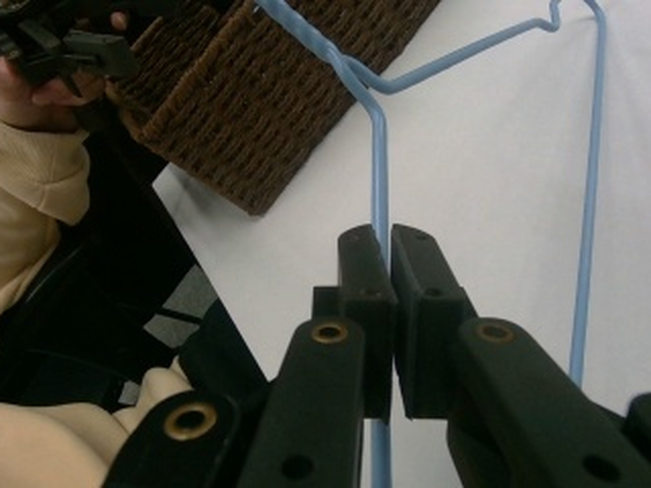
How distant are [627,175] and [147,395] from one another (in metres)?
0.428

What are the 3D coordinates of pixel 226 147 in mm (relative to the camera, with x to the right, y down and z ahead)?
(-77, -76, 351)

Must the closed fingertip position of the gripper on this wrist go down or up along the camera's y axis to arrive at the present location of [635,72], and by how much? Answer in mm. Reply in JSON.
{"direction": "up", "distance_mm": 98}

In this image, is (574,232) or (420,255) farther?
(574,232)

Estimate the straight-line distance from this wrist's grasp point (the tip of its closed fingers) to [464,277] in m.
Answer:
0.144

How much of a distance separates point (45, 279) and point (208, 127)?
260 millimetres

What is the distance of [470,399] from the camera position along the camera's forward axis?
0.068m

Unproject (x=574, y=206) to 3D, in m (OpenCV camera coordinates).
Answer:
(0.126, -0.019, 0.219)

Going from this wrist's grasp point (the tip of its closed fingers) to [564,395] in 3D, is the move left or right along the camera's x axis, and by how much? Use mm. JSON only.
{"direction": "right", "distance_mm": 18}

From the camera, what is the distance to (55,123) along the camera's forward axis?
367 mm

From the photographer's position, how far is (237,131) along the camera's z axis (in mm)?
347

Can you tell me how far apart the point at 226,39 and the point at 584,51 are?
9.13 inches

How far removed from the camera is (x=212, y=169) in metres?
0.356

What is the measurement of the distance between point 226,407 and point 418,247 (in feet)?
0.177

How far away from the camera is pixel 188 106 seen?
12.70 inches

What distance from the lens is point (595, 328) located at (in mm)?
188

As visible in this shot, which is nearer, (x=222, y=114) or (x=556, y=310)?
(x=556, y=310)

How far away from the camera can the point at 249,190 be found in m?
0.376

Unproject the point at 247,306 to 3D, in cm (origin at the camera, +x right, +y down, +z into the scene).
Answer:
(-6.2, 4.9, 35.4)

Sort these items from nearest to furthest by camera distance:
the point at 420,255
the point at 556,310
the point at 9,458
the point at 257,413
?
the point at 257,413 < the point at 420,255 < the point at 556,310 < the point at 9,458

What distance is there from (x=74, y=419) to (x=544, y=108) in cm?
44.2

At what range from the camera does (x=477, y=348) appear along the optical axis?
0.219 feet

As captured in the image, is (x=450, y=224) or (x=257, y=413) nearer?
(x=257, y=413)

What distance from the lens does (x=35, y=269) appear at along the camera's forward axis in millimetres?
452

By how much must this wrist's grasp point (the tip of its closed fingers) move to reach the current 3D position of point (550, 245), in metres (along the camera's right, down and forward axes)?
(0.100, -0.006, 0.106)

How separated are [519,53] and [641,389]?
0.714 ft

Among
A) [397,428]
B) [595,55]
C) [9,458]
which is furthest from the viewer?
[9,458]
